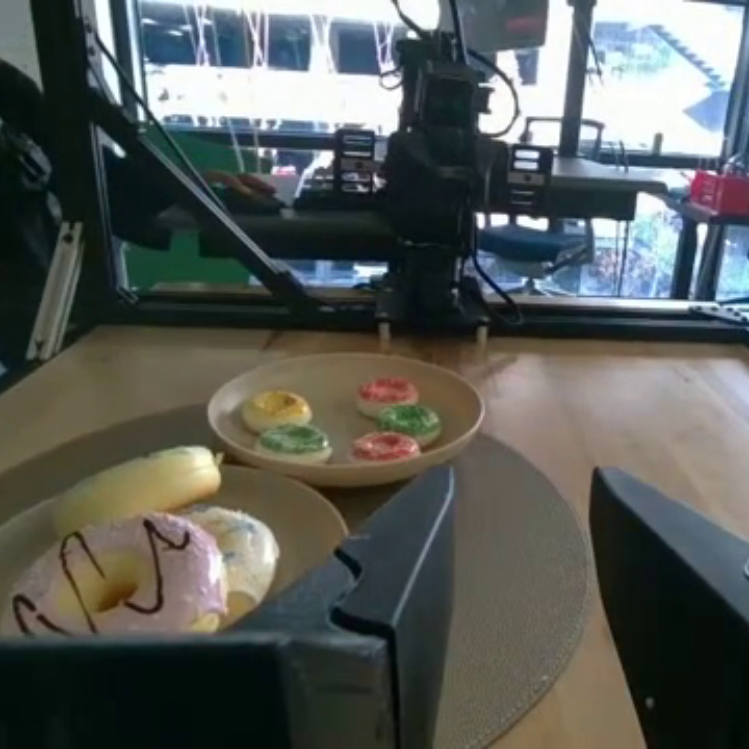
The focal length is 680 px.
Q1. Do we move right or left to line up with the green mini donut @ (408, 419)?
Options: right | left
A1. left

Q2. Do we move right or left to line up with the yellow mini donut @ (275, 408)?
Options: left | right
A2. left

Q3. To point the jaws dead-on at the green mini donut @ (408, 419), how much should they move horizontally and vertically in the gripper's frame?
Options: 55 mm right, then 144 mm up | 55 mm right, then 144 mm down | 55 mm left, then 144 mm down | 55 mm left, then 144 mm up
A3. 55 mm left, then 144 mm down

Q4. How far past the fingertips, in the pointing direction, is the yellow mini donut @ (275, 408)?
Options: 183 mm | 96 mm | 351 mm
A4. 351 mm

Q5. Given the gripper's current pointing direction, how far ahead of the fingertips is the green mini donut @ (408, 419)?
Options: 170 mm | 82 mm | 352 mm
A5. 352 mm

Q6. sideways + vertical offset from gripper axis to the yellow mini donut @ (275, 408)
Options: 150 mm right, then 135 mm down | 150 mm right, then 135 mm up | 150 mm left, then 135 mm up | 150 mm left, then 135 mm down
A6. 150 mm left, then 135 mm down

